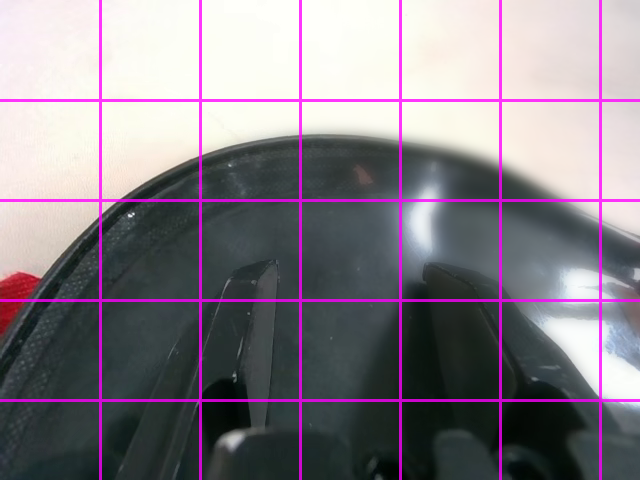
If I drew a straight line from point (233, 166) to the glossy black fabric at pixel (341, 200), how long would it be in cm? 3.5
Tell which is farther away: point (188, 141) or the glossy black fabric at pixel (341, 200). point (188, 141)
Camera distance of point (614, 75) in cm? 19.8
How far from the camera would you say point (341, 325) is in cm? 10.3
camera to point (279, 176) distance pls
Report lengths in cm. 12.6
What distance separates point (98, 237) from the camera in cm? 10.6
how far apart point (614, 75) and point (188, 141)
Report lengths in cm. 21.0
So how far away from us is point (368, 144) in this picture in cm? 12.8
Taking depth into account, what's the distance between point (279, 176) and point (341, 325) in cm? 5.2
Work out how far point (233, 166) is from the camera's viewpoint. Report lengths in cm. 12.4
